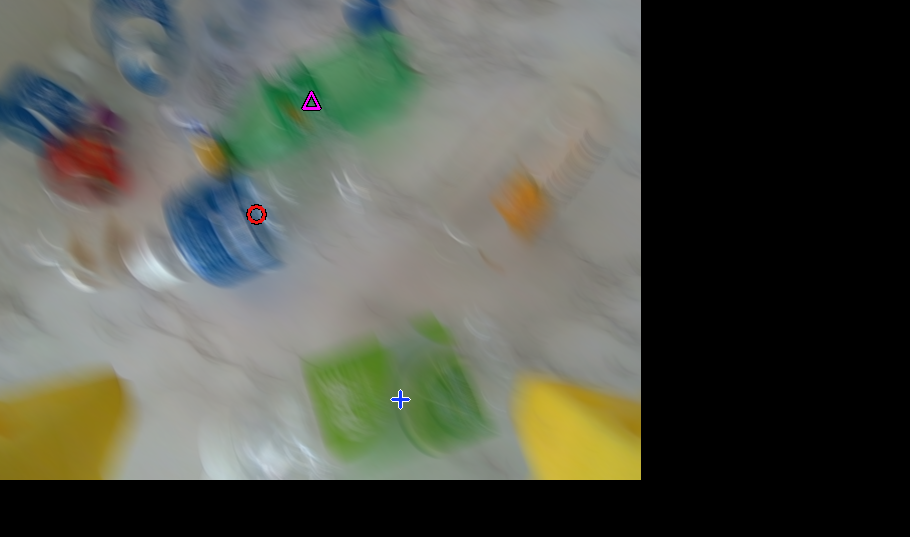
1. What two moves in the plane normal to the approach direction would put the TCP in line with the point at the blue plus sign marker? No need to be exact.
You'd go 4 cm right and 7 cm down.
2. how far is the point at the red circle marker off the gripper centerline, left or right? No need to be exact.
Close to 4 cm left.
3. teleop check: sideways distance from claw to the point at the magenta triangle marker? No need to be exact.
1 cm left to line up with the point at the magenta triangle marker.
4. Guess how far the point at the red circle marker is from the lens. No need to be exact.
Its depth is about 23 cm.
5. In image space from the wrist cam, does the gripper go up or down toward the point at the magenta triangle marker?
Nudge it up.
